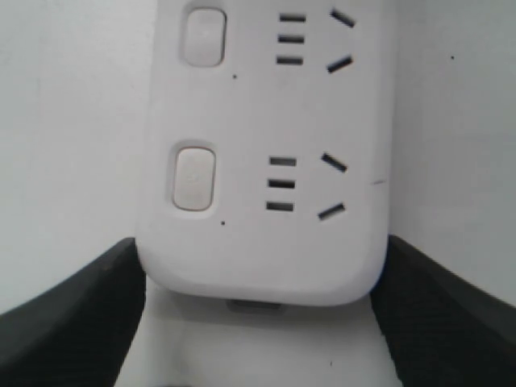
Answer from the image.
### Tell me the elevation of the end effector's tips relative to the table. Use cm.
1.7 centimetres

